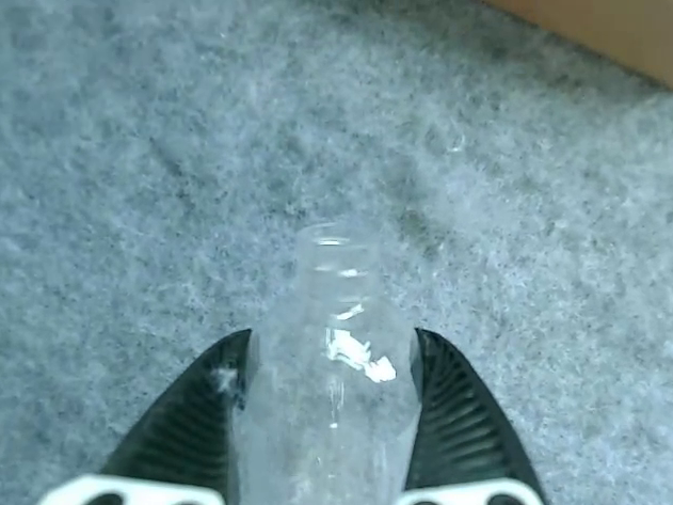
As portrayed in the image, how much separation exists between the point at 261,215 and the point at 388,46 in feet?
0.225

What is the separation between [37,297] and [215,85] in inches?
3.25

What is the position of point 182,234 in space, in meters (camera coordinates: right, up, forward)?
(-0.047, 0.006, 0.150)

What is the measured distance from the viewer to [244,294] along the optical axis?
0.152 m

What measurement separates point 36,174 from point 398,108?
0.367 ft

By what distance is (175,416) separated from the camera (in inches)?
3.53

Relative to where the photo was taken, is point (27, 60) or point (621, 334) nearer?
point (27, 60)

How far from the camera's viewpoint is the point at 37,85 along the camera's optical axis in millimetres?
145

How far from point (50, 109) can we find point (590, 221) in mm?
176

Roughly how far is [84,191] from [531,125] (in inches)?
5.68

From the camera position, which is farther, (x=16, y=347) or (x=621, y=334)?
(x=621, y=334)

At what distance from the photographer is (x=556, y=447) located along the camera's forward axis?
0.534 feet

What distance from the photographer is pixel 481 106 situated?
160 mm

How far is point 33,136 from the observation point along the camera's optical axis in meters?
0.145

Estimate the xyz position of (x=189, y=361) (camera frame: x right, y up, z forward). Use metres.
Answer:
(-0.045, -0.034, 0.150)

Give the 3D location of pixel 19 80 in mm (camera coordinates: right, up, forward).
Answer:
(-93, 51, 144)

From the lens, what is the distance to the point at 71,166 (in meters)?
0.146

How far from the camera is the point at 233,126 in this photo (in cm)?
15.1

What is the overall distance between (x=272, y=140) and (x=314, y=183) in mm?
19

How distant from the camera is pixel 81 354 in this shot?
14.7 cm
